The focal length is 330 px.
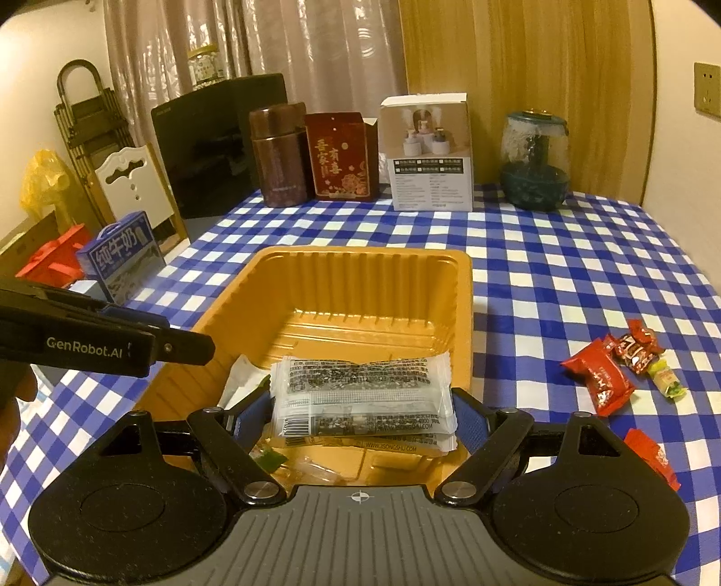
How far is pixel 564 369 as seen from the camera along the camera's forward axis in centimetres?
25.1

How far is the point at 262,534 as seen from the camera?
0.147 ft

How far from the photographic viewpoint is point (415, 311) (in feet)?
1.059

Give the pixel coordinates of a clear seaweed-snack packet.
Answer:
[363, 397]

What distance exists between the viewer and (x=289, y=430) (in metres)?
0.118

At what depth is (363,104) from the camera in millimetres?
1299

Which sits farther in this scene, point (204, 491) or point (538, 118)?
point (538, 118)

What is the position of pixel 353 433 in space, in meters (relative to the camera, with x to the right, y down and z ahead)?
(-0.002, 0.044, 0.118)

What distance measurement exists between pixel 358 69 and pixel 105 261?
1.236 m

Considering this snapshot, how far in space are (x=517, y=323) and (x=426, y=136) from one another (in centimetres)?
31.5

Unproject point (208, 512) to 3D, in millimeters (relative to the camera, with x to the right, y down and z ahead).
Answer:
(-27, 35, 48)

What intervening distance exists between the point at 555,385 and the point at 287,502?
257 millimetres

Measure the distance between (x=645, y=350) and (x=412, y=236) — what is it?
336 millimetres

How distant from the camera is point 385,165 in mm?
589

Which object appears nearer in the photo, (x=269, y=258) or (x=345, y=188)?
(x=269, y=258)

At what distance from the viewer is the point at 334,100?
4.292ft

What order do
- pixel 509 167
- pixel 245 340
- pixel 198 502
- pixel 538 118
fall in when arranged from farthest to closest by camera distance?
pixel 509 167 > pixel 538 118 > pixel 245 340 > pixel 198 502

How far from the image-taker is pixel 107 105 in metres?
1.407
